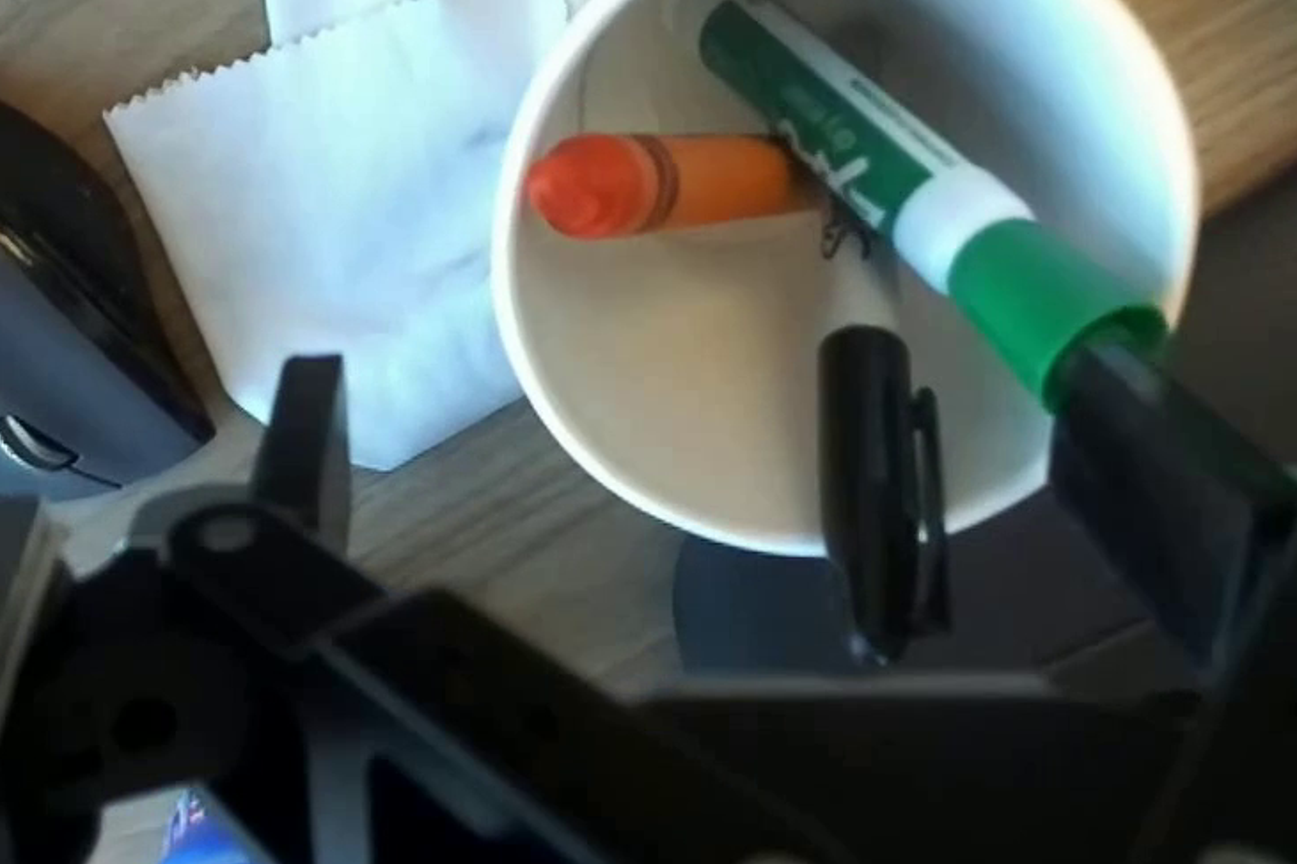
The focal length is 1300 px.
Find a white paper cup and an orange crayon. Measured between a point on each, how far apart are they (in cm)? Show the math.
White paper cup: pixel (666, 327), depth ≈ 22.3 cm
Orange crayon: pixel (620, 185), depth ≈ 18.1 cm
Offset in the image plane ≈ 2.5 cm
Depth offset = 22.3 − 18.1 = 4.2 cm
Total distance = √(offset in the image plane² + depth offset²) = √(2.5² + 4.2²) = 4.9 cm
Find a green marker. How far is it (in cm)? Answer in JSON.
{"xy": [1037, 295], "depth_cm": 16.5}
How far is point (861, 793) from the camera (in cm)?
8.6
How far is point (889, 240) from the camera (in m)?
0.20
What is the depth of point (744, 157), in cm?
21.2
